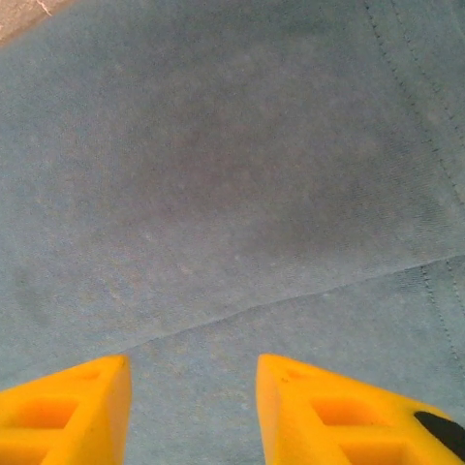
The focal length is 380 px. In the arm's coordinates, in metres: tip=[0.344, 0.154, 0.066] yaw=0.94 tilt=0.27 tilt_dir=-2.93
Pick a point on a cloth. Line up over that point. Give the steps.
Cloth: at (193, 188)
Where the gripper would land: (220, 287)
Offset right in the image ≈ -0.010 m
Offset up in the image ≈ 0.037 m
Image right, in the arm's axes = (cos(yaw), sin(yaw)) = (cos(0.94), sin(0.94)) = (0.590, 0.808)
Image up, in the arm's axes = (-sin(yaw), cos(yaw)) = (-0.808, 0.590)
Move = offset right × image right + offset up × image up = -0.010 × (0.590, 0.808) + 0.037 × (-0.808, 0.590) = (-0.036, 0.014) m
Target = tip + move = (0.344, 0.154) + (-0.036, 0.014) = (0.308, 0.168) m
Distance to move = √((-0.036)² + 0.014²) = 0.039 m
Lined up to begin with (within 0.02 m)? 0.039 ≥ 0.02, so no
